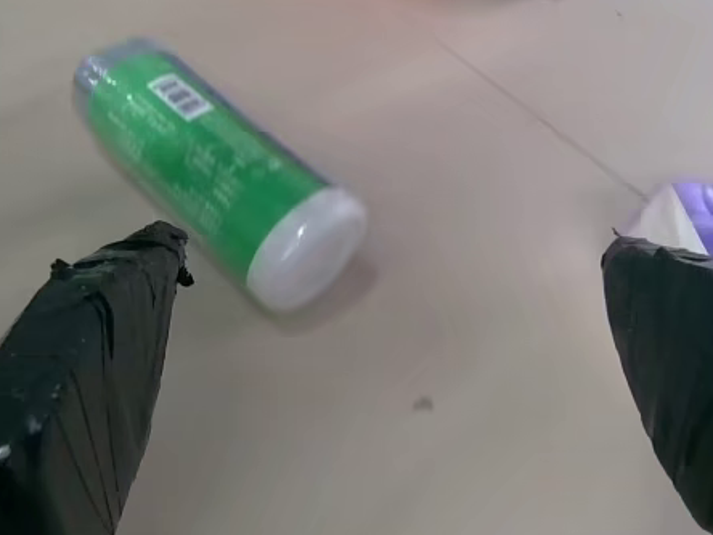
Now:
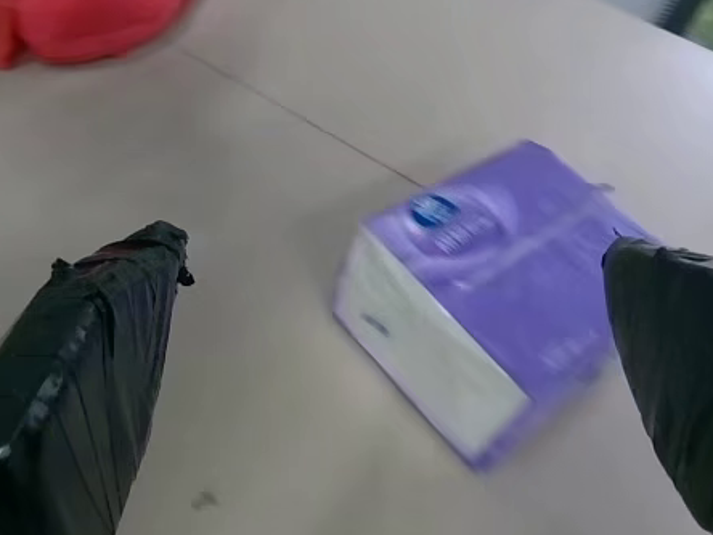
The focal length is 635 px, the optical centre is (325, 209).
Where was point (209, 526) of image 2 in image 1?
[427, 423]
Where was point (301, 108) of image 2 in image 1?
[537, 107]
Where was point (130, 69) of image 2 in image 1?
[389, 48]
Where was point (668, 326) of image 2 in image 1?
on the gripper
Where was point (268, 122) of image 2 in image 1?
[506, 114]
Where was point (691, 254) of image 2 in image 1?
on the gripper
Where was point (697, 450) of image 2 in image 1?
on the gripper
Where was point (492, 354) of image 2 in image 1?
out of view
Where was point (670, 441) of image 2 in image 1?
on the gripper
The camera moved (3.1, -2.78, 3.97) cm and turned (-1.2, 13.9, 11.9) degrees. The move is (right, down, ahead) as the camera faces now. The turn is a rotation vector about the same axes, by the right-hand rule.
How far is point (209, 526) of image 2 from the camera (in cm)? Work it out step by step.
Match in image 1: (427, 423)
Lens distortion: small
Corrected for the turn = (427, 423) rotated by (1.2, -13.9, -11.9) degrees = (312, 396)
Parallax in y = 396 − 526 = -130 px
Pixels from centre = 396 − 209 = 187 px
Depth = (focal length × move down − pixels from centre × move ahead) / parallax = (635 × (-2.78) − 187 × 3.97) / (-130) = (-1765.3 − 742.39) / (-130) = -2507.69 / (-130) = 19.3 cm
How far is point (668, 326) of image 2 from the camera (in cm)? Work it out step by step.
Match in image 1: it moves with the camera, so can't triangulate
Depth by eye ≈ 8.2 cm
